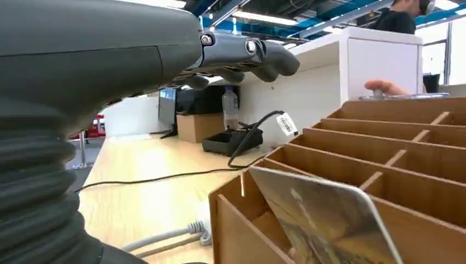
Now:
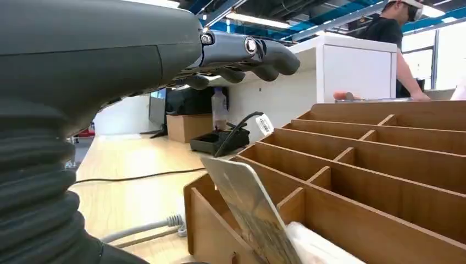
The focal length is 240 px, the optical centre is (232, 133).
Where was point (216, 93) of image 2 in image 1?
[226, 92]
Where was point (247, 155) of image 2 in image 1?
[276, 158]
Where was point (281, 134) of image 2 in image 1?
[313, 135]
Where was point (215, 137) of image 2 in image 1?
[227, 137]
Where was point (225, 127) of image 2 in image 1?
[237, 127]
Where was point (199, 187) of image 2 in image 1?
[225, 193]
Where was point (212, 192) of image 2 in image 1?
[239, 199]
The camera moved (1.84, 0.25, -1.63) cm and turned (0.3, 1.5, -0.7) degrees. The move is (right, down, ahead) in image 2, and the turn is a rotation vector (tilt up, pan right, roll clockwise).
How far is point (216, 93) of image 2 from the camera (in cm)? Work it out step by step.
Same point in image 1: (226, 92)
Lens distortion: small
With the camera's turn undone = (226, 92) rotated by (-0.3, -1.5, 0.7) degrees = (220, 93)
Parallax in x = 220 - 216 = 4 px, too small to triangulate
Estimated depth: about 79.7 cm
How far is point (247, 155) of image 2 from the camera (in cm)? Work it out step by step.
Same point in image 1: (276, 158)
Lens distortion: small
With the camera's turn undone = (276, 158) rotated by (-0.3, -1.5, 0.7) degrees = (269, 160)
Parallax in x = 269 - 247 = 22 px
Pixels from centre = 269 - 232 = 37 px
Depth = (focal length * move right - pixels from centre * move ahead) / parallax = (240 * 1.84 - 37 * (-1.63)) / 22 = (441.6 - (-60.31)) / 22 = 501.91 / 22 = 22.8 cm
